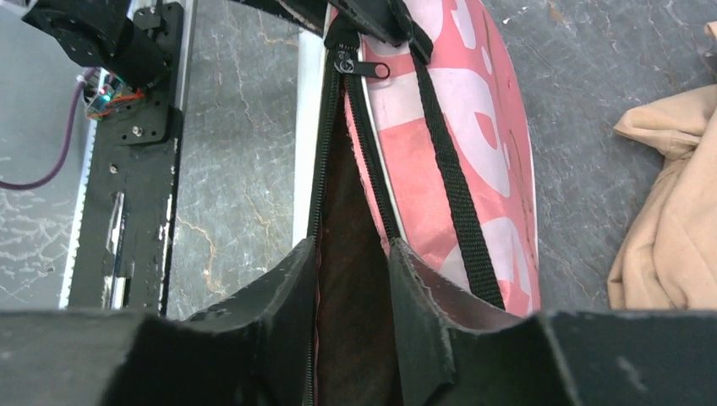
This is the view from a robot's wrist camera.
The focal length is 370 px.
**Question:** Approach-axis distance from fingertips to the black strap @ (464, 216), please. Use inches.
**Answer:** In the gripper's forward direction, the gap from the tips to the black strap @ (464, 216) measures 0.7 in.

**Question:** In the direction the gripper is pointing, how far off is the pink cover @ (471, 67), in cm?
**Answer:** The axial distance from the jaws to the pink cover @ (471, 67) is 10.4 cm.

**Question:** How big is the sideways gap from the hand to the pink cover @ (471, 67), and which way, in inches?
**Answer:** The left/right gap between the gripper fingers and the pink cover @ (471, 67) measures 2.6 in to the right.

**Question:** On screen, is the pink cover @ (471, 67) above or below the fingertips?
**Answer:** In the image, the pink cover @ (471, 67) is above the fingertips.

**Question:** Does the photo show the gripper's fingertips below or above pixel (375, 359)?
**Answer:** The gripper's fingertips appear above pixel (375, 359) in the photo.

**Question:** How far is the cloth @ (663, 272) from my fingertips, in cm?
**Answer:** The cloth @ (663, 272) is located 26.8 cm from the end effector's fingertips.

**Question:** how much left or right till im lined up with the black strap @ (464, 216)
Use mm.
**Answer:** The lateral offset of the black strap @ (464, 216) from the gripper fingertips is 49 mm to the right.

